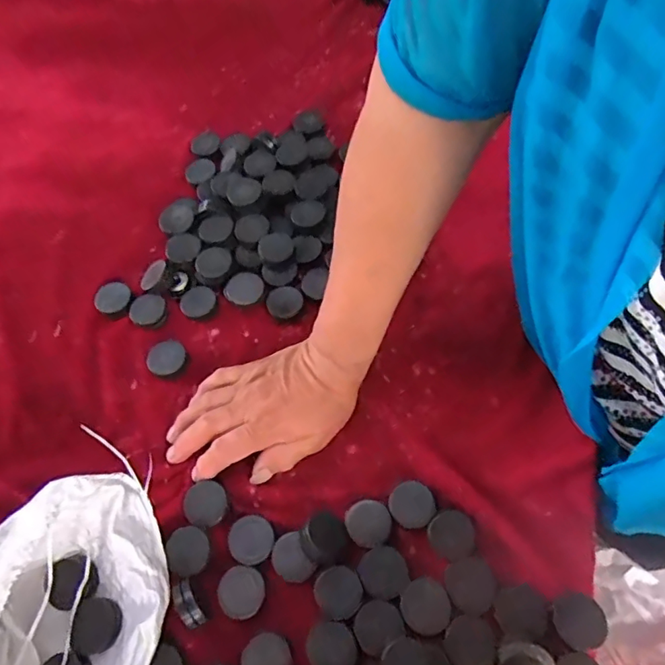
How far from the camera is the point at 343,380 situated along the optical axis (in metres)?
0.395

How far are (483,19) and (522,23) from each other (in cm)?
1.7

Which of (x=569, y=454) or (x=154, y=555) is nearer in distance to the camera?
(x=154, y=555)

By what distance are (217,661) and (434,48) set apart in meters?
0.391

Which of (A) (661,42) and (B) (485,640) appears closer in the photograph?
(A) (661,42)

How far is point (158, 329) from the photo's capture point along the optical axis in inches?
18.13

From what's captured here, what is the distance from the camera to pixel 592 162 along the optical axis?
0.745ft

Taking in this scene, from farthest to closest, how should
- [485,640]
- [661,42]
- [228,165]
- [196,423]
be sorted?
[228,165]
[196,423]
[485,640]
[661,42]

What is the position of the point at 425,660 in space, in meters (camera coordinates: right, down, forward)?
(0.060, 0.213, 0.334)

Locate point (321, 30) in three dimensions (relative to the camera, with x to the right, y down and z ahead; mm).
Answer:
(-14, -382, 651)

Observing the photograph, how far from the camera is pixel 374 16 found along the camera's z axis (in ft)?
2.145

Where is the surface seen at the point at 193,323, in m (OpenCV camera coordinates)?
(-0.126, -0.008, 0.466)

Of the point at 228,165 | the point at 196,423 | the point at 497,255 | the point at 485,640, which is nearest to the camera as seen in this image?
the point at 485,640

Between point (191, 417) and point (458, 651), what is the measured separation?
252mm

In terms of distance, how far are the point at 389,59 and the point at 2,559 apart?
352 millimetres

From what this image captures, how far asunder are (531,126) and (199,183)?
366 millimetres

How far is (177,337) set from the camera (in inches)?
18.11

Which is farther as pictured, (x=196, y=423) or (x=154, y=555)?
(x=196, y=423)

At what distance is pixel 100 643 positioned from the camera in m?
0.340

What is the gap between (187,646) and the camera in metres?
0.346

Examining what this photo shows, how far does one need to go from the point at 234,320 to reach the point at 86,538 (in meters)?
0.206

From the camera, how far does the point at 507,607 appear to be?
0.352m

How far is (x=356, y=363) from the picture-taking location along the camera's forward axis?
1.289ft
